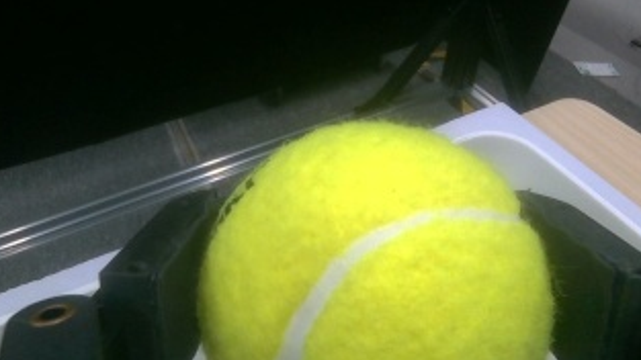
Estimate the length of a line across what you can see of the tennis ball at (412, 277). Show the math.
True size ~ 6.0 cm
Edge pixels: (201, 277), (547, 277)
Apparent size = 547 - 201 = 346 px
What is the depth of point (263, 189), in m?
0.075
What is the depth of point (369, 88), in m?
1.483
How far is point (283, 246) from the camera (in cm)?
6.7
